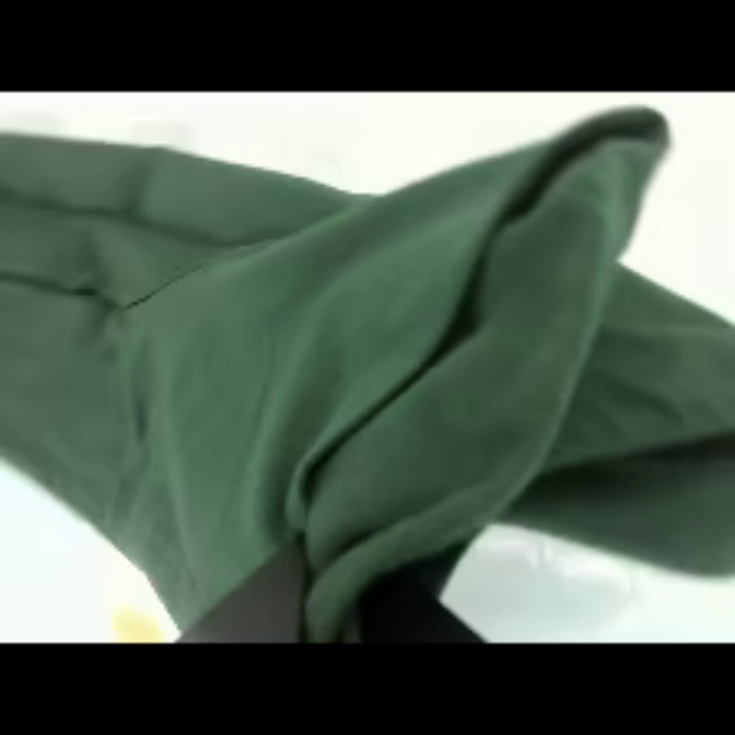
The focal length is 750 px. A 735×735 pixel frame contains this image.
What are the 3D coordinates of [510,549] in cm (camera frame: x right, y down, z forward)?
(7.9, 5.8, 31.0)

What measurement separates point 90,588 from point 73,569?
0.01m

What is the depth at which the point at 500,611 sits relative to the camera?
1.039ft

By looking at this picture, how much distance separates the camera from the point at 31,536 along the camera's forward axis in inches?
17.80

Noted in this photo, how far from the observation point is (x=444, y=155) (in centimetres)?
28.7

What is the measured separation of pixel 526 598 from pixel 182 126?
25.5 cm

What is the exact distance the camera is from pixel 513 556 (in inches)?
12.18

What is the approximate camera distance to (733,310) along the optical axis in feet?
0.82

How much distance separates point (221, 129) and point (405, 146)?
87 mm

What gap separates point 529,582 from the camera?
30.8 centimetres

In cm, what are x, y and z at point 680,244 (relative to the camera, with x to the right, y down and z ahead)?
(12.1, -5.5, 25.3)

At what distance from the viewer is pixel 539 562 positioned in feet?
1.00

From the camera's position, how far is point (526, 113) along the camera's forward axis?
0.27 metres

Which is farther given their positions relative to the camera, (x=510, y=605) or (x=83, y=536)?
(x=83, y=536)

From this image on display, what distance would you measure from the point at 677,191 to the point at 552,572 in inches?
5.88

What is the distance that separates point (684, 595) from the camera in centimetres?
28.0

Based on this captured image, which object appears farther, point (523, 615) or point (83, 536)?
point (83, 536)

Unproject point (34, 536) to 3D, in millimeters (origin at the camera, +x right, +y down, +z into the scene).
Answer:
(-170, 76, 451)

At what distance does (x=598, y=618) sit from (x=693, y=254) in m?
0.14

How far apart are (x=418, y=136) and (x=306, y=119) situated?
0.165 ft

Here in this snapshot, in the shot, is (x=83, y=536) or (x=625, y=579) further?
(x=83, y=536)
